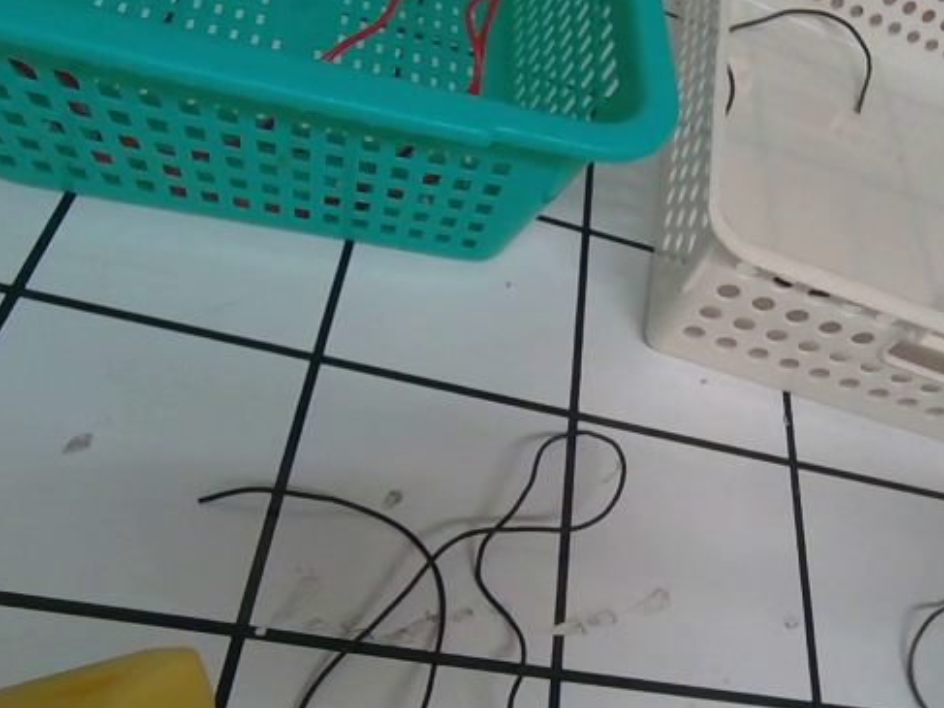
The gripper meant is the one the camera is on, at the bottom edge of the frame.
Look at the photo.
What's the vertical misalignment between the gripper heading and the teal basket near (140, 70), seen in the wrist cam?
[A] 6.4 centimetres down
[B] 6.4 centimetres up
[B]
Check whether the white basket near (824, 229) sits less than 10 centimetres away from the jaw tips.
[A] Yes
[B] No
[B]
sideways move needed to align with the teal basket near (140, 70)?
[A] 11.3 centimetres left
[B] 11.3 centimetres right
[A]
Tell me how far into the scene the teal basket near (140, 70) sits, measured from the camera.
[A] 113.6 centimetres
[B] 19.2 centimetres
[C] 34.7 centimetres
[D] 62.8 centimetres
[B]
